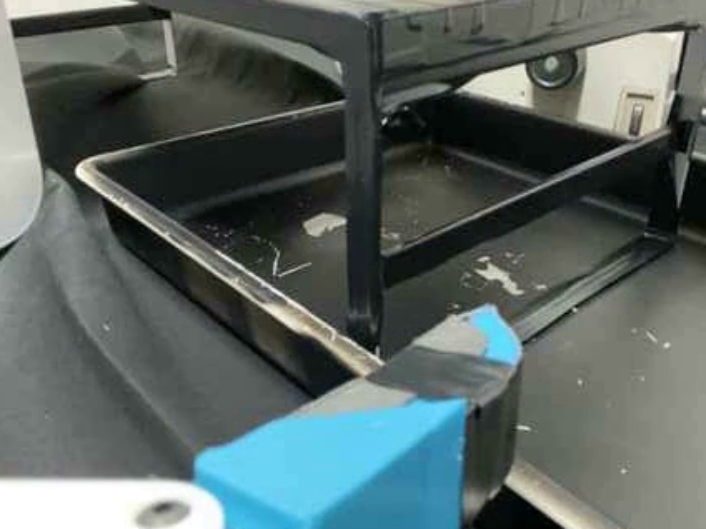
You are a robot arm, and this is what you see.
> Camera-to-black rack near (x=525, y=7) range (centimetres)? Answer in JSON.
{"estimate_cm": 25.4}
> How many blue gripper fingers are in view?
Just one
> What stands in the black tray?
A black rack or stand
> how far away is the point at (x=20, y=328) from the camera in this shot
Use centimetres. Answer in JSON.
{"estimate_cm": 35.3}
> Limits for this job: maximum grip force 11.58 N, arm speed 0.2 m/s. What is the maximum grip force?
The maximum grip force is 11.58 N.
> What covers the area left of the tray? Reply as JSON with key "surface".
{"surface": "black cloth"}
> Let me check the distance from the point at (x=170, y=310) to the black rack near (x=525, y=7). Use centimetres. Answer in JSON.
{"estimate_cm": 22.0}
